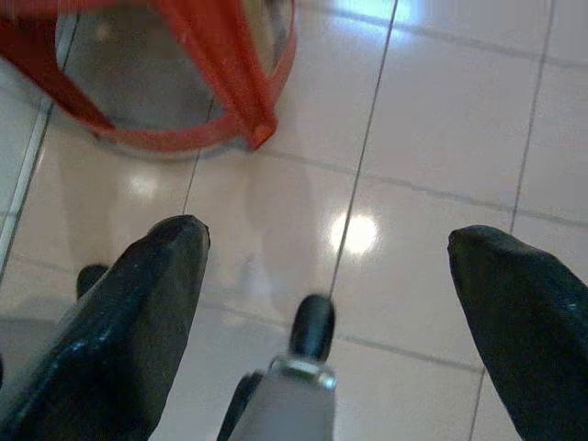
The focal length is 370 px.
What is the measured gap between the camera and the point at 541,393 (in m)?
0.066

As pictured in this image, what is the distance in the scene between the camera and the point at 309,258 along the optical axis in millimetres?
671

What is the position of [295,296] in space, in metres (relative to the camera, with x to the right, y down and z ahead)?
(0.005, 0.142, 0.664)

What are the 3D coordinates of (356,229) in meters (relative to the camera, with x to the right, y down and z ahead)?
(0.113, 0.024, 0.667)

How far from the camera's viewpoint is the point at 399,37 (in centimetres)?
70.2

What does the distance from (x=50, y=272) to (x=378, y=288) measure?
58.5 cm

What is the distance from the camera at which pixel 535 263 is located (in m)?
0.072

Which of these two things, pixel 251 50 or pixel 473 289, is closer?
pixel 473 289

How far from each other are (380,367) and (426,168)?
0.360 metres

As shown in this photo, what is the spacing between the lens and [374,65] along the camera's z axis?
2.291ft

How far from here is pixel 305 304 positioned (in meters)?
0.647

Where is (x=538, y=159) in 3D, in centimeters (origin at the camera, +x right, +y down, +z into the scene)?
(45.3, -10.4, 68.5)

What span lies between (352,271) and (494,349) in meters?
0.588

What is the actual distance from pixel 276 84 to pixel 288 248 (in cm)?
28.7

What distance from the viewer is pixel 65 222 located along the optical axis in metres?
0.673

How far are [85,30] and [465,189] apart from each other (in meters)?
0.766

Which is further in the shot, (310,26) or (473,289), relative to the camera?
(310,26)

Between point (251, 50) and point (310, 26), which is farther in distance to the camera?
point (310, 26)

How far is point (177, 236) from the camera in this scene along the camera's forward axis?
0.081 m

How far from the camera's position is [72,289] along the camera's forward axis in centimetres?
67.0

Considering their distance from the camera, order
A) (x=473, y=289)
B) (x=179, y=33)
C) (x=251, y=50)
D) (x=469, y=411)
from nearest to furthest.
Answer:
(x=473, y=289) < (x=179, y=33) < (x=251, y=50) < (x=469, y=411)

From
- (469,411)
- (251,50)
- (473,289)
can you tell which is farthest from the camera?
(469,411)

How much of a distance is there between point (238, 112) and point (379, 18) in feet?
1.210
